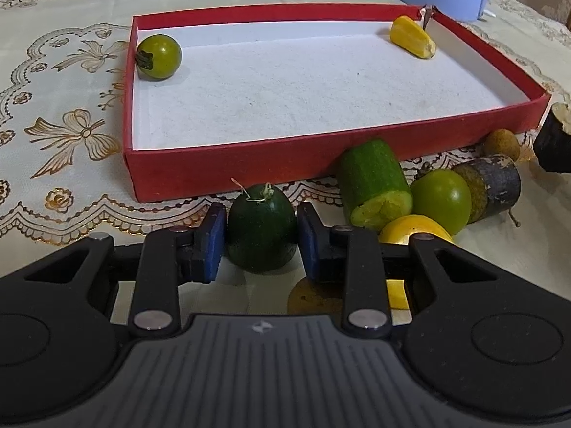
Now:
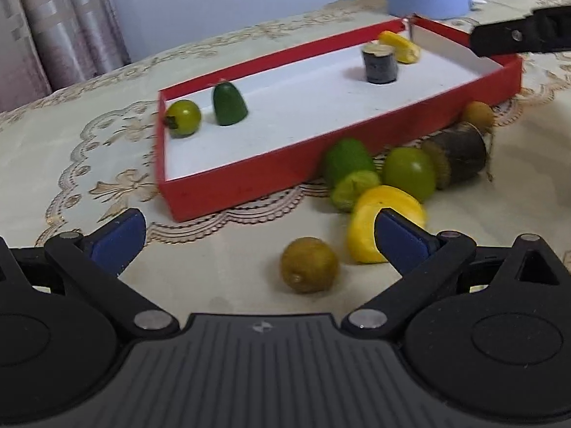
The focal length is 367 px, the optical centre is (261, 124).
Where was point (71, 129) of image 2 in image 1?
[18, 41]
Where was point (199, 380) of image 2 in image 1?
on the gripper
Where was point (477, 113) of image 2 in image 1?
[507, 144]
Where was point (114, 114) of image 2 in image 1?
[71, 33]
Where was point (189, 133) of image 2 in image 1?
[162, 77]
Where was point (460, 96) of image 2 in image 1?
[491, 119]
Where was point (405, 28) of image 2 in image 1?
[421, 18]
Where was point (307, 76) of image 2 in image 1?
[307, 40]
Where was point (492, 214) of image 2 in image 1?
[514, 265]
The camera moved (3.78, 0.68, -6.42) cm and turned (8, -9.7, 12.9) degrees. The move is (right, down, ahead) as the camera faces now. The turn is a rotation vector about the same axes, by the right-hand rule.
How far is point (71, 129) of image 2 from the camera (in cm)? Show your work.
In image 1: (18, 41)
Lens distortion: too large to triangulate
Estimated depth ≈ 45.1 cm
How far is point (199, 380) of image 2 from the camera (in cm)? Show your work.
In image 1: it moves with the camera, so can't triangulate
Estimated depth ≈ 4.5 cm
